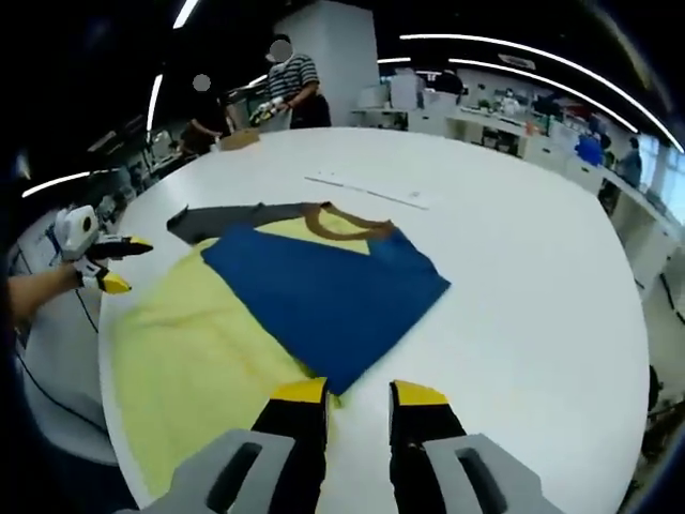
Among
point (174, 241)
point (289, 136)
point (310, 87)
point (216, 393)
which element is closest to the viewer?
point (216, 393)

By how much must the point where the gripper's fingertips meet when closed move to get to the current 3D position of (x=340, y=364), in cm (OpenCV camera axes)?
(-2.1, 1.5, 3.7)

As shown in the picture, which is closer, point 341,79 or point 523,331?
point 523,331

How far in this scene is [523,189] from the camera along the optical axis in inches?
14.56

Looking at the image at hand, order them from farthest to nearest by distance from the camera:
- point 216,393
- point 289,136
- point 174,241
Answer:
1. point 289,136
2. point 174,241
3. point 216,393

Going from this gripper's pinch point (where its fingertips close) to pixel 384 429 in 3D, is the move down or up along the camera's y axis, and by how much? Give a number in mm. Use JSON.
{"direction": "down", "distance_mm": 53}

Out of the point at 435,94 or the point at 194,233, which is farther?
the point at 435,94

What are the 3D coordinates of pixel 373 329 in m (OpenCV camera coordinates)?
(0.016, 0.047, 0.184)

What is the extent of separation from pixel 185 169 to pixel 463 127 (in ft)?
8.62

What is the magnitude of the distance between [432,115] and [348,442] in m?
2.32

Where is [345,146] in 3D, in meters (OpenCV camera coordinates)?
(-0.028, -0.404, 0.640)

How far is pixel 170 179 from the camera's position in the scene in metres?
0.94

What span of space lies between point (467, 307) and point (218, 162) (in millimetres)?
1136

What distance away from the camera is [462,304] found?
19.1cm

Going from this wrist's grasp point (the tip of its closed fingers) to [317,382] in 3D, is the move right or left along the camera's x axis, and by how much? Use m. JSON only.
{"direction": "left", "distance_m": 0.028}

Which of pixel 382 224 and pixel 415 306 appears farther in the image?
pixel 382 224

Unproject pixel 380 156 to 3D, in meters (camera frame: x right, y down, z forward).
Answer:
(0.067, -0.297, 0.522)

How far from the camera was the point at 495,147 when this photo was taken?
3118 mm

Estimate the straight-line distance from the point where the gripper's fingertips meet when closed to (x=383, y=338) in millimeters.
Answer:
51

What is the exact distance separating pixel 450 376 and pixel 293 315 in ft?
0.47

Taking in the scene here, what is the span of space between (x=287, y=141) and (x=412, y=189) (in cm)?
74.3

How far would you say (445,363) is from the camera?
157 mm

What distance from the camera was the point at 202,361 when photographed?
0.572 feet

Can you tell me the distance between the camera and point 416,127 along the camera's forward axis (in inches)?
71.64

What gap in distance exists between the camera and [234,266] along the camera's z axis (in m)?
0.26

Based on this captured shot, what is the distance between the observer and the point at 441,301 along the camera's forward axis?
0.20 m

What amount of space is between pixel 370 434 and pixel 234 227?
0.35 m
